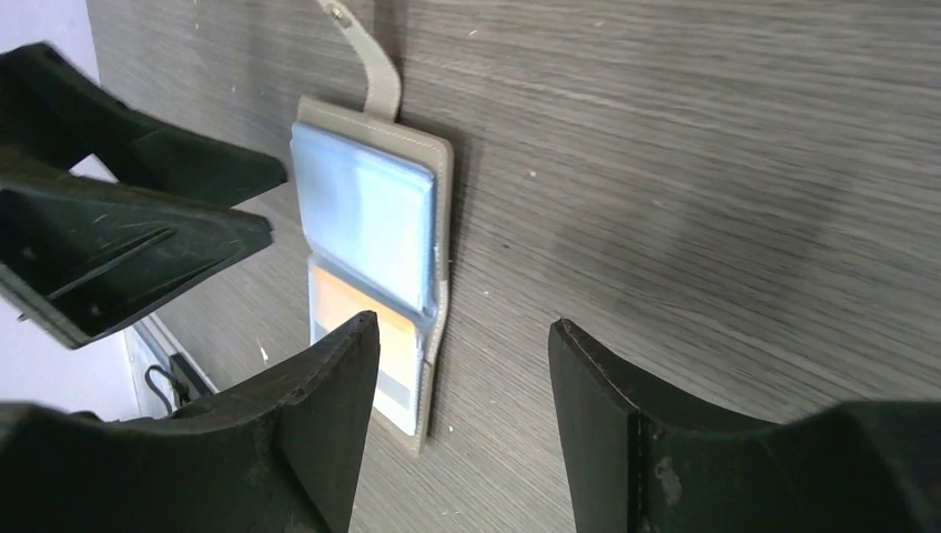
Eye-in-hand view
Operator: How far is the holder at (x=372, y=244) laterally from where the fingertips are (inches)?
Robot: 1.6 inches left.
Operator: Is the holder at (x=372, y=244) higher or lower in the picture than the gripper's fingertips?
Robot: Higher.
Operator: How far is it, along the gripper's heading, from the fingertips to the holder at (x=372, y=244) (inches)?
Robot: 2.4 inches.
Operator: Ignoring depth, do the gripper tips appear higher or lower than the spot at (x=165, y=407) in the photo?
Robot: Higher.
